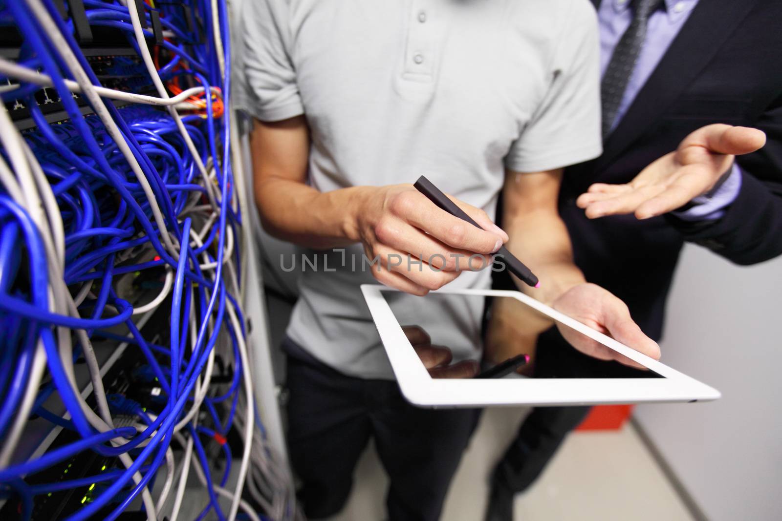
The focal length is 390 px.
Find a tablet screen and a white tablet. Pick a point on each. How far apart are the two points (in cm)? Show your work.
Tablet screen: pixel (492, 347), depth ≈ 35.0 cm
White tablet: pixel (511, 381), depth ≈ 23.8 cm
Difference across the image ≈ 1.7 cm
Depth difference = 35.0 - 23.8 = 11.2 cm
Distance = √(difference across the image² + depth difference²) = √(1.7² + 11.2²) = 11.3 cm
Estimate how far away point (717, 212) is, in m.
0.352
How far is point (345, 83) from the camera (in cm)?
35.8
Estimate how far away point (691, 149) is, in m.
0.330
